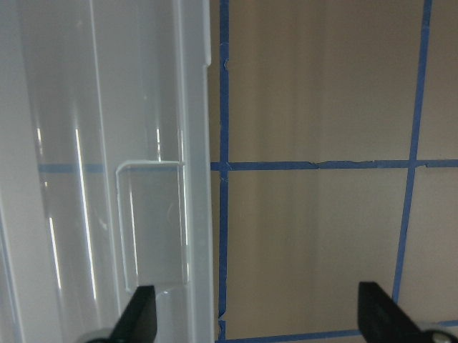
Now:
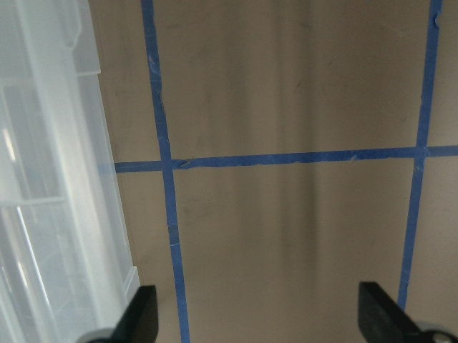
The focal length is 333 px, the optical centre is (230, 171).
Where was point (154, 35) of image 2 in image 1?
out of view
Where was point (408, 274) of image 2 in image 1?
[225, 269]
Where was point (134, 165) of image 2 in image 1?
out of view
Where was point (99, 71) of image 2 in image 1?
out of view
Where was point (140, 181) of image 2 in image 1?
out of view
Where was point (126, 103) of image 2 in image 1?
out of view
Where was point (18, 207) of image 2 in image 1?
out of view
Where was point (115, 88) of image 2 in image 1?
out of view
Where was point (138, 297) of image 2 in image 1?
on the gripper
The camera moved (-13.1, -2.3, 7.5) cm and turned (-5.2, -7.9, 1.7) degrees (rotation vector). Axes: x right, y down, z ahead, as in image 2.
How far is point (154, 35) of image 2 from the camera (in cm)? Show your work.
Match in image 1: out of view, so can't triangulate
Estimated depth ~ 27.8 cm
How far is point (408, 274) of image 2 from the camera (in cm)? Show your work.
Match in image 1: (225, 269)
Lens distortion: small
Without the rotation = (225, 269) rotated by (5.2, 7.9, -1.7) degrees = (273, 237)
Shift in x = 273 - 408 = -135 px
Pixels from centre = 273 - 230 = 43 px
Depth = (focal length * move right - pixels from centre * move ahead) / shift = (333 * (-13.1) - 43 * 7.5) / (-135) = (-4362.3 - 322.5) / (-135) = -4684.8 / (-135) = 34.7 cm
